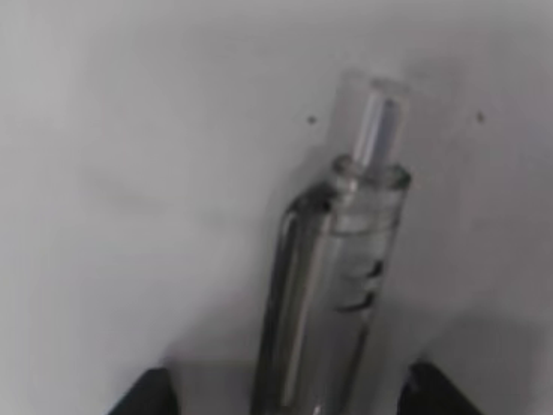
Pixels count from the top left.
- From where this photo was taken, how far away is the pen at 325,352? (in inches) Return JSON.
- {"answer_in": 4.1}
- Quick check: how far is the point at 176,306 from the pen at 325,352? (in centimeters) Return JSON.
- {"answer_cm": 2.5}
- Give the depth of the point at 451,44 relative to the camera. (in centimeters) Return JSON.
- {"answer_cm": 9.6}
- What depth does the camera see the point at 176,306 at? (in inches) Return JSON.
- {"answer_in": 4.5}
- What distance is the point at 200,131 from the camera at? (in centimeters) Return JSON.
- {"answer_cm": 10.2}
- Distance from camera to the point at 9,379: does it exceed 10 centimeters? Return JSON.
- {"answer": true}
